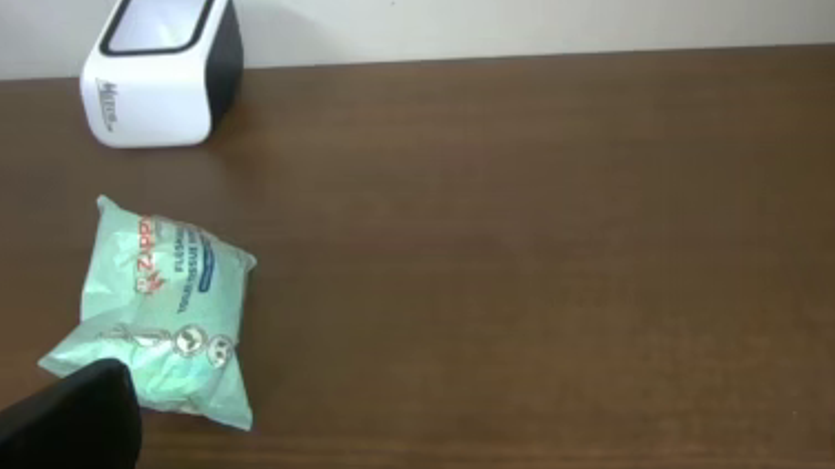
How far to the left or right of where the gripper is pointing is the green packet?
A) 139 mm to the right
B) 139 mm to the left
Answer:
B) 139 mm to the left
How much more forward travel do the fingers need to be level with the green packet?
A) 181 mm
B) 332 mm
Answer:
A) 181 mm
